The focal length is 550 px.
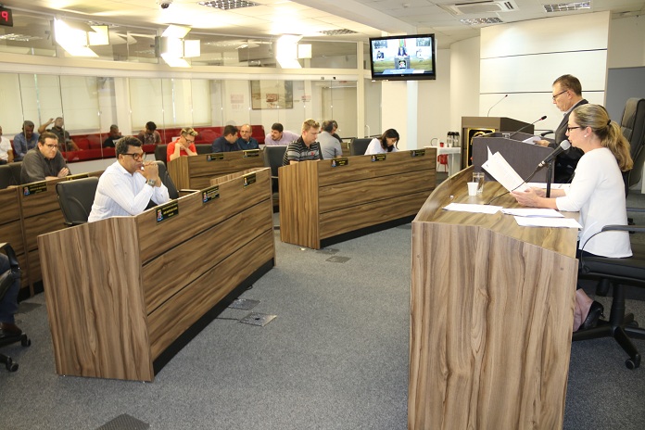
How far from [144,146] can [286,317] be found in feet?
21.9

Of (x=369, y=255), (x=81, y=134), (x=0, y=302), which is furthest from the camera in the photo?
(x=81, y=134)

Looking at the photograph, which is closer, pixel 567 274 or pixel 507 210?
pixel 567 274

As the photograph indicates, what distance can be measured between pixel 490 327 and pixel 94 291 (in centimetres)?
226

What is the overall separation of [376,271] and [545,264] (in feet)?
11.0

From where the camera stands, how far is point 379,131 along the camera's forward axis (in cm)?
1397

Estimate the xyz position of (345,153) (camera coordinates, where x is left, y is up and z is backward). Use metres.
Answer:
(-0.38, 1.02, -9.15)

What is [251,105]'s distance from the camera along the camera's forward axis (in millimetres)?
12016

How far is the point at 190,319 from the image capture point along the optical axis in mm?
3885

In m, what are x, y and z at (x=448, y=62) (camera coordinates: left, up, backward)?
(-3.17, 3.82, -13.86)

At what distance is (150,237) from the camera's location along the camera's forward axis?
332 centimetres

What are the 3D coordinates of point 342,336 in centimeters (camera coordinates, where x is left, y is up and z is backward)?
(-14, -86, -392)

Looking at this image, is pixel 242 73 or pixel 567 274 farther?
pixel 242 73

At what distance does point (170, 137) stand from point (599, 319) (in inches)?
354

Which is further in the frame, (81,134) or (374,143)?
(81,134)

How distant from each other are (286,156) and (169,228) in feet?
10.6

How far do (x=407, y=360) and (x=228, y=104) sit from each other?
30.0 feet

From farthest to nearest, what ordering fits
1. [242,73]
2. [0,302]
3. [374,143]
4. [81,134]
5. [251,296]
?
[242,73]
[81,134]
[374,143]
[251,296]
[0,302]

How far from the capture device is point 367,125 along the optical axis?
13.5m

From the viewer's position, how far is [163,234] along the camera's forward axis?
349 cm

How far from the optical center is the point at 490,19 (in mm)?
9555

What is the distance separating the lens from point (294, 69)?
1223cm

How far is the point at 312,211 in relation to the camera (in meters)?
6.25
